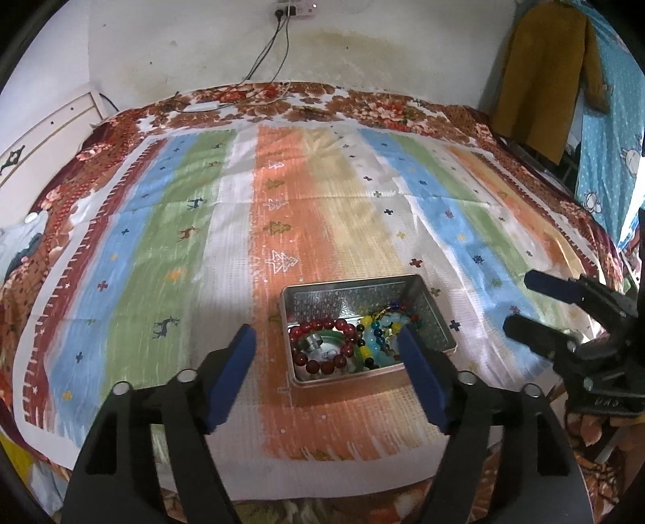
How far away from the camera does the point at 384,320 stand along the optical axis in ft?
0.873

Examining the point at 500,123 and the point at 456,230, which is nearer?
the point at 456,230

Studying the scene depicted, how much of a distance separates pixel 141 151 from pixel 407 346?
0.807 metres

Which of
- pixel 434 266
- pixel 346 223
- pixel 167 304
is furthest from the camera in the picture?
pixel 346 223

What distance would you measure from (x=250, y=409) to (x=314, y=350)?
0.087 m

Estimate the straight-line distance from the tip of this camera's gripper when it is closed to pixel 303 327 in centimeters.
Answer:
12.6

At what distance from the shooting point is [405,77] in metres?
0.900

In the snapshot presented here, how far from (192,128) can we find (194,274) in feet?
2.080

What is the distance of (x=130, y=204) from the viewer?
0.364 meters

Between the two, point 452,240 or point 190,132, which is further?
point 190,132

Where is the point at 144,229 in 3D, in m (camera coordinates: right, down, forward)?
(-0.301, -0.060, 0.325)

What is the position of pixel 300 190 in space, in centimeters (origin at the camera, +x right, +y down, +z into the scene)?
(-4.8, -14.0, 43.9)

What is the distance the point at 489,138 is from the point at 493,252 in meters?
0.930

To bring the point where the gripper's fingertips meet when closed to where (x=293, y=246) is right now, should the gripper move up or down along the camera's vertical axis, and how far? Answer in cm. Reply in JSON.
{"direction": "up", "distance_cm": 6.2}

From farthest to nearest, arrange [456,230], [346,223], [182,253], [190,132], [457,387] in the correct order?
[190,132], [456,230], [346,223], [182,253], [457,387]

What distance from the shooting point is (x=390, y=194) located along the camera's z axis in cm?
45.8

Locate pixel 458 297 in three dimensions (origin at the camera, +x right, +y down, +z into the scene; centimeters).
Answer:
(17.7, 4.2, 30.0)

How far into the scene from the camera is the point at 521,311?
301 mm

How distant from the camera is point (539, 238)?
0.470 meters

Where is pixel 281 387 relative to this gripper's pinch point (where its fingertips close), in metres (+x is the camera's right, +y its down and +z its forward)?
(-0.043, 0.079, 0.081)

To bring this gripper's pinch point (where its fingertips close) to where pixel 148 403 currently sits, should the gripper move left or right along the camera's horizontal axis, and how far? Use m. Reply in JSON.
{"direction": "left", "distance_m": 0.059}

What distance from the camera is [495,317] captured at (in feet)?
0.953

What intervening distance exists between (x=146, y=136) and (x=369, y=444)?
0.963 meters

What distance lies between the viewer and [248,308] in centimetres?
26.3

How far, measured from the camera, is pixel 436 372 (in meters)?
0.075

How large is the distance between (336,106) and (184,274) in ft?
2.815
